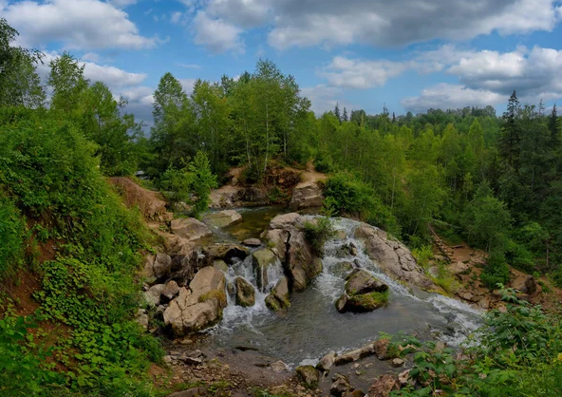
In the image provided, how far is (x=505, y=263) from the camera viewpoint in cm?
3034

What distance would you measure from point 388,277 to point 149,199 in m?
13.3

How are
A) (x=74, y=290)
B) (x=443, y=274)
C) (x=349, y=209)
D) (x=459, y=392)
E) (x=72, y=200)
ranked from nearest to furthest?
(x=459, y=392)
(x=74, y=290)
(x=72, y=200)
(x=443, y=274)
(x=349, y=209)

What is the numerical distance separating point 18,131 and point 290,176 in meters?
28.1

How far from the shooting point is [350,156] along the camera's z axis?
42.9m

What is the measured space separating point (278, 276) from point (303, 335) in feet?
13.5

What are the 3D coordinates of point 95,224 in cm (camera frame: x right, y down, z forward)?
(-561, 79, 1059)

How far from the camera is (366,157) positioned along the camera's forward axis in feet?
131

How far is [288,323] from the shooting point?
13384mm

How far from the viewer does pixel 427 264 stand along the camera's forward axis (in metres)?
25.5

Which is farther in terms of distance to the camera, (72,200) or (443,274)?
(443,274)

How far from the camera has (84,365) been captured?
6736mm

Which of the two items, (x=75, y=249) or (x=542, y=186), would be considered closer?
(x=75, y=249)

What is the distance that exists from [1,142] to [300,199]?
24326 millimetres

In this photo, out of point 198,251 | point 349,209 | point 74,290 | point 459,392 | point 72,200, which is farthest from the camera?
point 349,209

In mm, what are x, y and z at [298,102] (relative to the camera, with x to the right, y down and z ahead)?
(1946, -10697, 38973)

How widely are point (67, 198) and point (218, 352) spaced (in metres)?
6.48

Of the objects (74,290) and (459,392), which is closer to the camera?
(459,392)

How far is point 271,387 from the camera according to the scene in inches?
363

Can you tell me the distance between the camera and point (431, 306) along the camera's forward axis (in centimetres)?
1586

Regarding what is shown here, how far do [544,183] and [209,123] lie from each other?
3878 cm

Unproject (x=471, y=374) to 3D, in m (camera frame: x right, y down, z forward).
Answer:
(2.46, 2.27, 4.54)

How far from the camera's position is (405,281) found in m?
18.7
